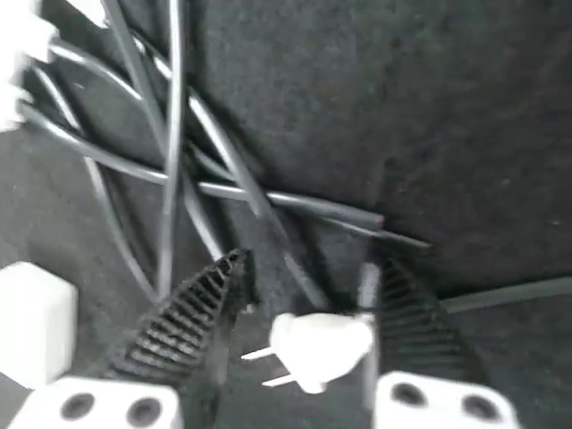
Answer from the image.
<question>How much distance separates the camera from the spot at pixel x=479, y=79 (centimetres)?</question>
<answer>Somewhere near 9 cm.</answer>
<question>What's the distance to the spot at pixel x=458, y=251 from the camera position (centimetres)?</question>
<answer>About 11 cm.</answer>
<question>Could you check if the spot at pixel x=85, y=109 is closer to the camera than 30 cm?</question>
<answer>yes</answer>
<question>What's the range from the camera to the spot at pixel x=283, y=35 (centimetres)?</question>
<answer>Somewhere near 11 cm.</answer>
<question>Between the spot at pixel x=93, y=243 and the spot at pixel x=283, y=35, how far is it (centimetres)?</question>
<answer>The distance is about 11 cm.</answer>
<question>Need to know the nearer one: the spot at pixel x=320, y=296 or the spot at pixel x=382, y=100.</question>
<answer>The spot at pixel x=382, y=100 is closer to the camera.</answer>
